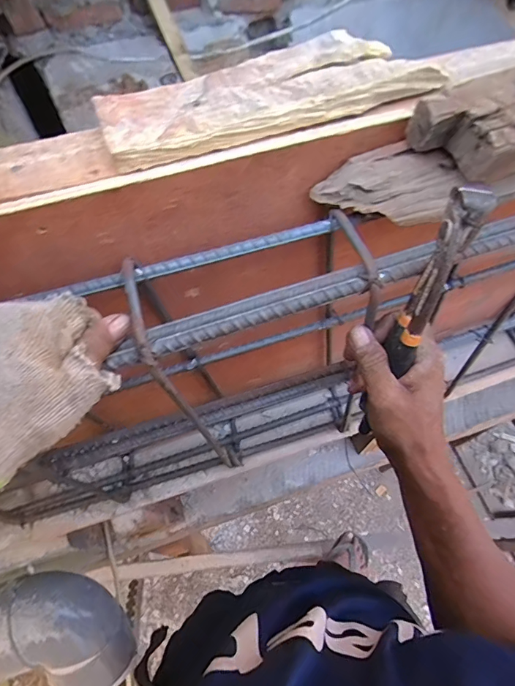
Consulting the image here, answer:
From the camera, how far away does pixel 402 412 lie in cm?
31.4

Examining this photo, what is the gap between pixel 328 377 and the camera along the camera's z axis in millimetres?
440

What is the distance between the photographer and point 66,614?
1.969 ft

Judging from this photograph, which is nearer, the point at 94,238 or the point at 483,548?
the point at 94,238

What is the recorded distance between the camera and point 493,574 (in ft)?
1.101

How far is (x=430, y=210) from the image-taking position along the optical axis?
306 millimetres

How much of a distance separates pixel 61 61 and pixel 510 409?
1.302 metres

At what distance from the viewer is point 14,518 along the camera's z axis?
1.699 feet

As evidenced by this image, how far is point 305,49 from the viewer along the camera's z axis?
0.969 ft

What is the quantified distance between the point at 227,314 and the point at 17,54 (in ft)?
3.769

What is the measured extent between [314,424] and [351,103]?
1.386ft

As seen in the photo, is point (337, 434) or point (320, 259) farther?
point (337, 434)

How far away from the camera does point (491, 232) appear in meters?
0.320

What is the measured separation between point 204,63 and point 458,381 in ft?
3.454

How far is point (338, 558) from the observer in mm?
1199

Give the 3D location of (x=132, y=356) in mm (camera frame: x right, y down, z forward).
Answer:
(-86, 9, 288)

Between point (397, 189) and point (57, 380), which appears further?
point (397, 189)

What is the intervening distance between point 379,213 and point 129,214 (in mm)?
181

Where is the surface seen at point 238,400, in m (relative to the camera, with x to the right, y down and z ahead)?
(-0.019, 0.059, 0.431)

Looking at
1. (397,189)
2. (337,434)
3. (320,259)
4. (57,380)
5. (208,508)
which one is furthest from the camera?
(208,508)

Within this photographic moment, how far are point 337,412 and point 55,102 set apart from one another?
1089 millimetres

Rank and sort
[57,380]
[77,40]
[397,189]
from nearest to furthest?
[57,380], [397,189], [77,40]

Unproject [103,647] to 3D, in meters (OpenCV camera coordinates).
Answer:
(-0.225, 0.444, 0.610)
